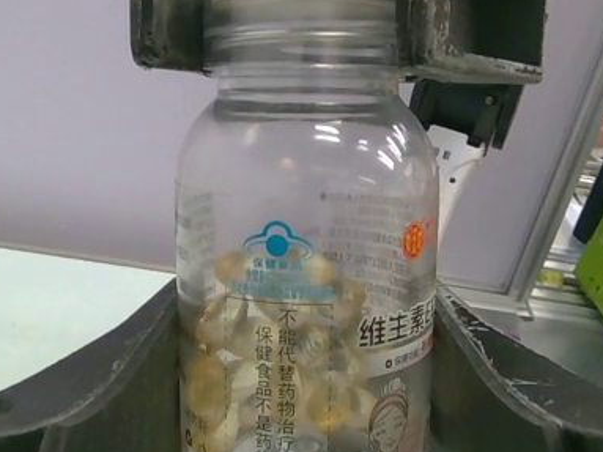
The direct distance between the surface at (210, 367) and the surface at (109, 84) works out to 72.1 centimetres.
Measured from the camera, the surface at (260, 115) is 10.6 centimetres away.
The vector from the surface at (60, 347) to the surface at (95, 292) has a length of 9.8 centimetres.
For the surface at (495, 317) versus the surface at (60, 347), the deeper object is the surface at (495, 317).
